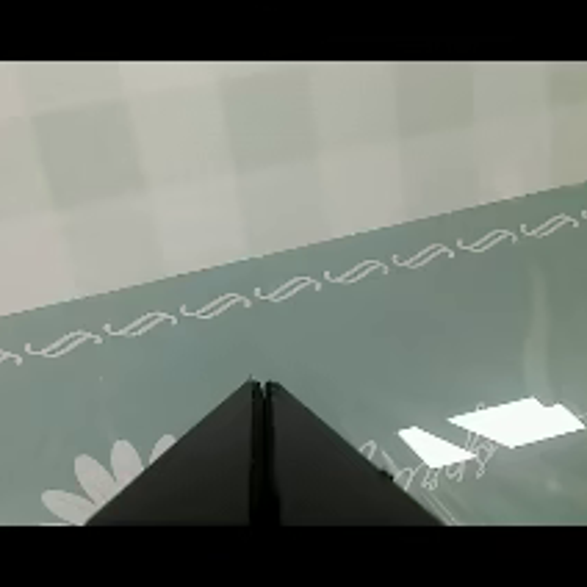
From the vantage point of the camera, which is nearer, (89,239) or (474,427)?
(89,239)

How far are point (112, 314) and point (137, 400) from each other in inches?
1.70

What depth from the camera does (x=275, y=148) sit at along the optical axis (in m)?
0.30

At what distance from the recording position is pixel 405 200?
0.32m

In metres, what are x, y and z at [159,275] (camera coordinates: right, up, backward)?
(-0.060, 0.008, -0.298)

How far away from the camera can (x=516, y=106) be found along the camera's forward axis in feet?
1.06

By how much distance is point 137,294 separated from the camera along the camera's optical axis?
0.30m

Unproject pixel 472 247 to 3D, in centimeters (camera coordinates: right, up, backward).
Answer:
(9.0, 2.3, -33.7)

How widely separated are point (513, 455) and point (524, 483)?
21mm

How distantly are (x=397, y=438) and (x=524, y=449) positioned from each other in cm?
7.9

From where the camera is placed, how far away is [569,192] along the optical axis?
0.34 metres

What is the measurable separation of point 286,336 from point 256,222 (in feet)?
0.19

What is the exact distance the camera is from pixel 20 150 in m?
0.27

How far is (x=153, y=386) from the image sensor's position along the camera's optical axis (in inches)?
12.17

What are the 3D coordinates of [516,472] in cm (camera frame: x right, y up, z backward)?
(12.6, -10.1, -37.8)

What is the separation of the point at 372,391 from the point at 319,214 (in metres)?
0.10

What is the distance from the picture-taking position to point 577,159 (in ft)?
1.12

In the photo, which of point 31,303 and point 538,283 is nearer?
point 31,303

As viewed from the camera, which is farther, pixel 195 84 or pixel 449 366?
pixel 449 366

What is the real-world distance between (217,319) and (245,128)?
0.09 metres

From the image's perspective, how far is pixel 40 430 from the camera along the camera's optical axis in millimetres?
300
